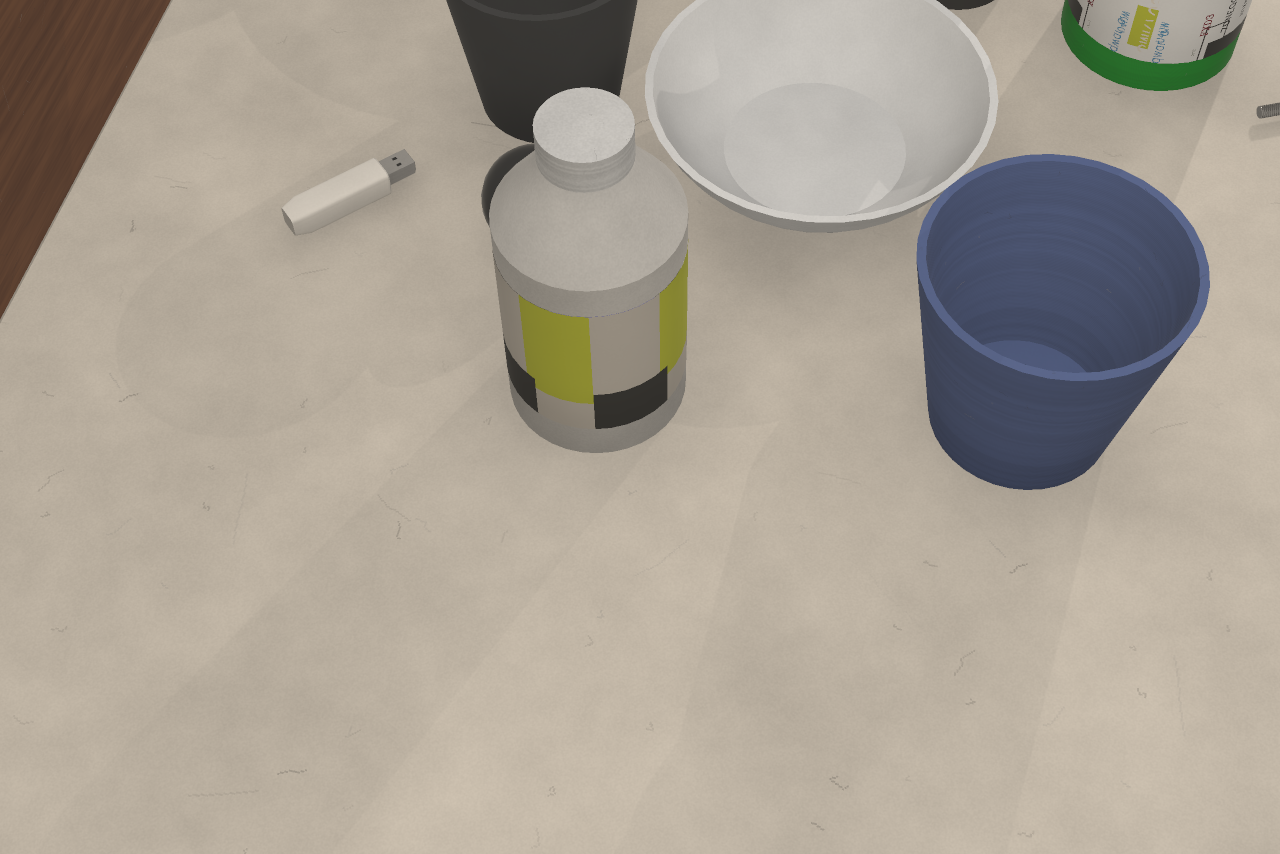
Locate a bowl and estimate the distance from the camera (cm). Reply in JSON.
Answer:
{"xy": [821, 106], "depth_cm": 70.5}

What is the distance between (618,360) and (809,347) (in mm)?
95

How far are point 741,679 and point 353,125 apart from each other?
0.916 feet

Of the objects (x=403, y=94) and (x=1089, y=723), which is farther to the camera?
(x=403, y=94)

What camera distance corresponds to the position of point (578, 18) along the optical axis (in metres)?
0.636

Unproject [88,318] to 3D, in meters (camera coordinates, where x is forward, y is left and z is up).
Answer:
(0.657, 0.200, 0.039)

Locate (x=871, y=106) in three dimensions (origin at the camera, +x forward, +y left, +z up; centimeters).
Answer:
(70.5, -9.0, 12.5)

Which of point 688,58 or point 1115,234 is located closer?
point 1115,234

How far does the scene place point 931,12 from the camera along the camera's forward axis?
690 millimetres

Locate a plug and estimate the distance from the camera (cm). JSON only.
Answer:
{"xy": [346, 193], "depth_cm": 67.4}

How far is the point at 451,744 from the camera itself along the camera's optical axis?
0.563 meters

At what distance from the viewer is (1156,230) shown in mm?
579

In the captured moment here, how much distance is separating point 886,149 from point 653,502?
0.587 feet

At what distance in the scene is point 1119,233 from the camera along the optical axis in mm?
592

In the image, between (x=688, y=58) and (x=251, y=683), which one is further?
(x=688, y=58)

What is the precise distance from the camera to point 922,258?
1.843ft

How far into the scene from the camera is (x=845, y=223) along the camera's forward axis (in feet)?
2.071

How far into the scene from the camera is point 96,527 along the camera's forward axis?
23.94 inches

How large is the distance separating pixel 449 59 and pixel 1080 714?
35.8 centimetres
